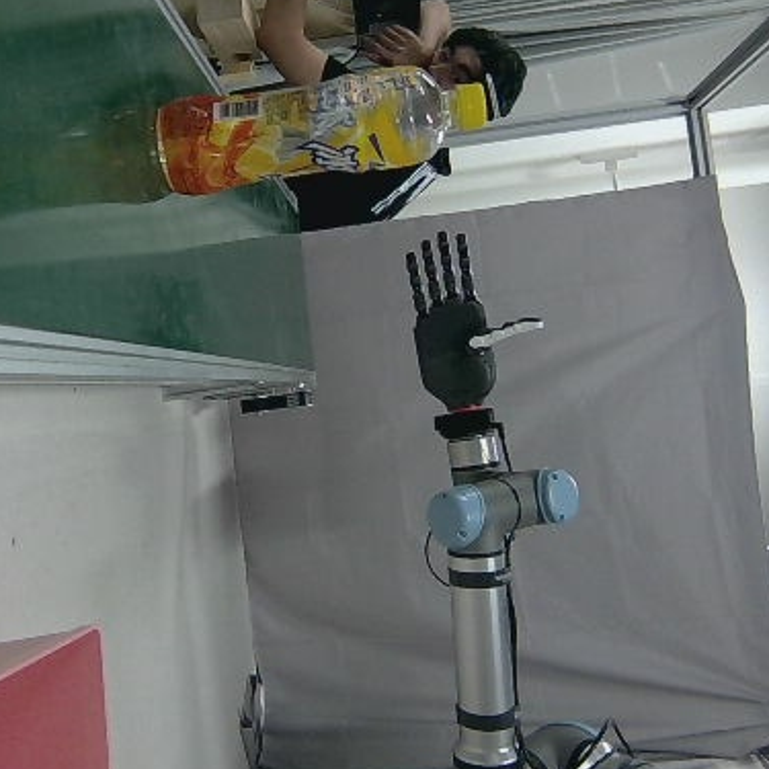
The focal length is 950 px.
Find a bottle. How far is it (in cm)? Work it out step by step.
Pixel: (374, 117)
Opposite edges: (316, 85), (328, 171)
Apparent size = sqrt((328 - 316)^2 + (171 - 85)^2) = 87 px
Real size: about 5.7 cm
Depth = focal length * real size / apparent size = 950 * 5.7 / 87 = 62.2 cm
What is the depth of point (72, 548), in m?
0.923
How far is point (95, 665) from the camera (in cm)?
68.5
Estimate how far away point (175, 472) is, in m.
1.338
